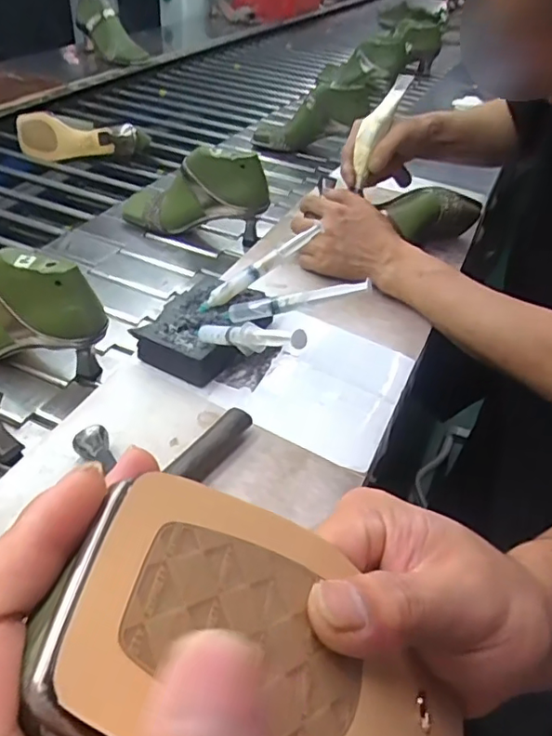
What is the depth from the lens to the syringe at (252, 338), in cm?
47.5
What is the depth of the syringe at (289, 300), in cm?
52.6
